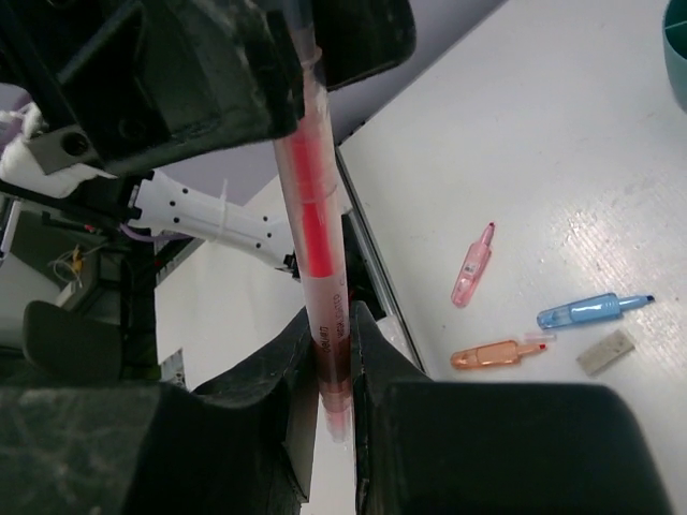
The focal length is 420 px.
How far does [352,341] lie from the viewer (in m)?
0.10

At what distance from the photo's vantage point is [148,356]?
240.7 cm

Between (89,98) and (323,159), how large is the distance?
0.06 m

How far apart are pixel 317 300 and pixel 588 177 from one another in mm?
501

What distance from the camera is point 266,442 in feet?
0.20

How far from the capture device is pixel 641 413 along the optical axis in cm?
40.2

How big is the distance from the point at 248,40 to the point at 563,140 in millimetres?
563

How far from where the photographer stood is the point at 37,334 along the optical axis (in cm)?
160.4

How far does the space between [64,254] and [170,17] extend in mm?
2929

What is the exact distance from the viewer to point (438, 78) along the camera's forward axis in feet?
2.26

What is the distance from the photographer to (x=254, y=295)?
2.639 ft

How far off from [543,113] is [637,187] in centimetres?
16.0

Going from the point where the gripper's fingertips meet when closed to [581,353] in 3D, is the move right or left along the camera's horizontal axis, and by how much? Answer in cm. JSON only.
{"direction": "right", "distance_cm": 25.1}

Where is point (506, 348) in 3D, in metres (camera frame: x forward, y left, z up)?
(0.488, -0.178, -0.109)

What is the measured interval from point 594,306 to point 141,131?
0.47 m

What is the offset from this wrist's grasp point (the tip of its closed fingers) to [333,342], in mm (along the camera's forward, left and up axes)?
(-39, -1, -4)

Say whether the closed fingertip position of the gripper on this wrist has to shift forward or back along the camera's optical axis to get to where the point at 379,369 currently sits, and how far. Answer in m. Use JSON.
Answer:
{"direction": "back", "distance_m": 0.065}

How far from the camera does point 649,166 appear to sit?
0.46 meters

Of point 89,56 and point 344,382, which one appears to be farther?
point 344,382

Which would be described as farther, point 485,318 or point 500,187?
point 500,187

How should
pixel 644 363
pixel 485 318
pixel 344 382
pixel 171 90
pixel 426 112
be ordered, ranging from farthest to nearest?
pixel 426 112 > pixel 485 318 > pixel 644 363 > pixel 344 382 > pixel 171 90

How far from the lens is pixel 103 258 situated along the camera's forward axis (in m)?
2.63

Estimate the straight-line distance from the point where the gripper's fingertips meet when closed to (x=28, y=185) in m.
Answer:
0.36

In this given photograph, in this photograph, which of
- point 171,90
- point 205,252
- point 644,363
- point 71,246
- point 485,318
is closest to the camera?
point 171,90

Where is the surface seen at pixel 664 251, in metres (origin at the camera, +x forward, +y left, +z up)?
(0.429, -0.322, 0.003)

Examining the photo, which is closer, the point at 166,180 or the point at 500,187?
the point at 166,180

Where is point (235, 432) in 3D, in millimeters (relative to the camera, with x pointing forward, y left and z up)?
(48, 14, -21)
